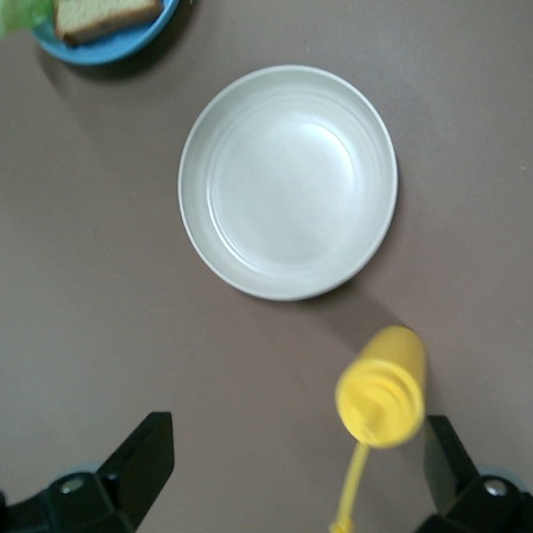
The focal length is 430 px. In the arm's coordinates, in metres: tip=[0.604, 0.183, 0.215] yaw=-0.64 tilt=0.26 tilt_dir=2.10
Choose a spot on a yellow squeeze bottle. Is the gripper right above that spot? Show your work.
Yellow squeeze bottle: pixel (379, 389)
Going straight down, the gripper lands at: (348, 368)
Offset right in the picture ≈ 0.020 m
Offset up in the picture ≈ -0.008 m
Picture right, in the arm's axes = (cos(yaw), sin(yaw)) = (cos(-0.64), sin(-0.64)) = (0.802, -0.597)
Picture up, in the arm's axes = (-sin(yaw), cos(yaw)) = (0.597, 0.802)
Move = offset right * picture right + offset up * picture up = 0.020 * (0.802, -0.597) + (-0.008) * (0.597, 0.802) = (0.011, -0.018) m
Target = tip + move = (0.604, 0.183) + (0.011, -0.018) = (0.615, 0.165) m
Length of the move = sqrt(0.011^2 + (-0.018)^2) = 0.021 m
Lined up (within 0.02 m)? 0.021 >= 0.02, so no
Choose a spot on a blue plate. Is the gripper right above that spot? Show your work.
Blue plate: pixel (110, 49)
Going straight down, the gripper lands at: (348, 368)
Offset right in the picture ≈ -0.259 m
Offset up in the picture ≈ 0.274 m
Picture right, in the arm's axes = (cos(yaw), sin(yaw)) = (cos(-0.64), sin(-0.64)) = (0.802, -0.597)
Picture up, in the arm's axes = (-sin(yaw), cos(yaw)) = (0.597, 0.802)
Move = offset right * picture right + offset up * picture up = -0.259 * (0.802, -0.597) + 0.274 * (0.597, 0.802) = (-0.044, 0.374) m
Target = tip + move = (0.604, 0.183) + (-0.044, 0.374) = (0.560, 0.557) m
Length of the move = sqrt((-0.044)^2 + 0.374^2) = 0.377 m
Lined up (within 0.02 m)? 0.377 >= 0.02, so no
